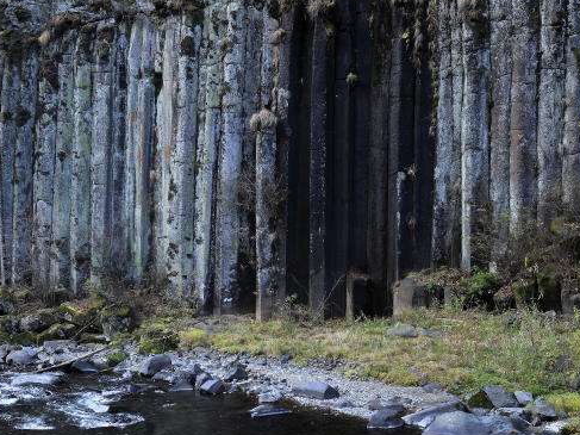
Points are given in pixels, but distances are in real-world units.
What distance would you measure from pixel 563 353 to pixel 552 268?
311 centimetres

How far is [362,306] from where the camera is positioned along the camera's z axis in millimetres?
14435

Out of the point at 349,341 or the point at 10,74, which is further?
the point at 10,74

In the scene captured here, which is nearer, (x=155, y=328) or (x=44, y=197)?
(x=155, y=328)

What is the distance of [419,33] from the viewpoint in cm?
1495

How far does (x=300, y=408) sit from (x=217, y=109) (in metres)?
9.08

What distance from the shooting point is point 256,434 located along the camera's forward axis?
24.3ft

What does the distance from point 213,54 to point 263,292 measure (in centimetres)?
582

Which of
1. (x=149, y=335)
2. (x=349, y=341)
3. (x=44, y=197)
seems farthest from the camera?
(x=44, y=197)

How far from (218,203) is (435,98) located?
203 inches

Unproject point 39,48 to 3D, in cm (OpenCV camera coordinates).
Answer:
(-754, -509, 2075)

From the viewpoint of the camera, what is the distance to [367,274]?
14.8m

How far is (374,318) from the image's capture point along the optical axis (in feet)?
45.8

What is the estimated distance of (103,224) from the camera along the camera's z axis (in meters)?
18.1

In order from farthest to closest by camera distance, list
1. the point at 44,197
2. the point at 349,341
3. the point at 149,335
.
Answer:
the point at 44,197, the point at 149,335, the point at 349,341

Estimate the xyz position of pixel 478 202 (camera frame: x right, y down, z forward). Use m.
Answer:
(3.65, -0.29, 13.74)

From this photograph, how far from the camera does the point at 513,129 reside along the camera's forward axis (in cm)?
1344

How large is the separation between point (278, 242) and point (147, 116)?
5355 mm

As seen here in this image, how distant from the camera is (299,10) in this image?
50.9ft

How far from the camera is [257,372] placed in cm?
1068

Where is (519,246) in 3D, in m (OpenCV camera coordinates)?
(4.22, 0.54, 13.01)

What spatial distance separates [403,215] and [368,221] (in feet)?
2.73

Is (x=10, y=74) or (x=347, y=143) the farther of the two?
(x=10, y=74)
